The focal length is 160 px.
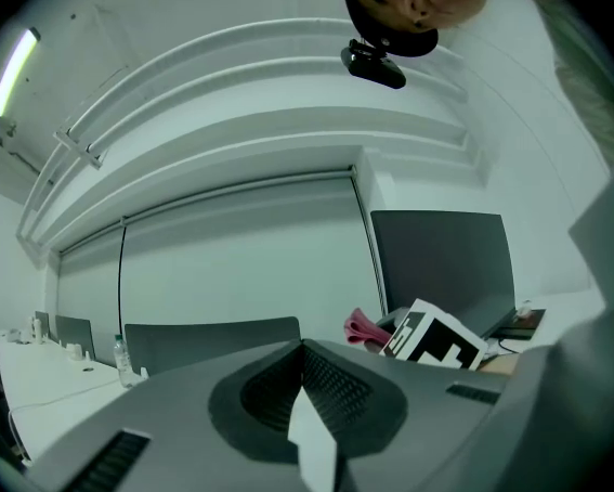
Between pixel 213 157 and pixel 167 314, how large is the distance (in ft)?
3.37

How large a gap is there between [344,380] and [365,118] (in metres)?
1.22

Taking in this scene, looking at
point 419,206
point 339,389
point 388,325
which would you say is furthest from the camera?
point 419,206

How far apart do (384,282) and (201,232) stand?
105.9cm

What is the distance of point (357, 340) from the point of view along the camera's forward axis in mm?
249

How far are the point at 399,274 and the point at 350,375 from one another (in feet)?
0.91

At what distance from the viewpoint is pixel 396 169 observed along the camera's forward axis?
2.700 ft

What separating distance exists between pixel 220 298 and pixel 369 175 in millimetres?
1068

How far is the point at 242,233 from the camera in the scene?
0.93m

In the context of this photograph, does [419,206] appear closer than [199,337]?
No

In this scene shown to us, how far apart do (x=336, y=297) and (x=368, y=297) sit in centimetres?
17.6

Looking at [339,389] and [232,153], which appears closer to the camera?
[339,389]

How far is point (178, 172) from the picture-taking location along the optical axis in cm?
80.7

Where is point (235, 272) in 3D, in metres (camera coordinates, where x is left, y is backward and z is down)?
(0.404, -0.863, 0.148)

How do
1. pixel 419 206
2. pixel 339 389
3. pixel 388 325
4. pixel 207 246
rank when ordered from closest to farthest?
pixel 339 389
pixel 388 325
pixel 419 206
pixel 207 246

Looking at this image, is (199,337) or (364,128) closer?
(199,337)

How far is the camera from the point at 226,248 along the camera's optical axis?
2.962 feet

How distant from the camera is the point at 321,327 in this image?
779mm

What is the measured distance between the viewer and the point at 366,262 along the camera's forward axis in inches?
34.18

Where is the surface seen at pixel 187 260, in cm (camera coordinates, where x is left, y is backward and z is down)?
(75.4, -88.5, 8.4)

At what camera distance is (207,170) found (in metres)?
0.84

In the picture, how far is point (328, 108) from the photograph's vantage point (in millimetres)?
796

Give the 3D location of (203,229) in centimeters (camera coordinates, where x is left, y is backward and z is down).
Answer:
(67.0, -94.2, -11.7)
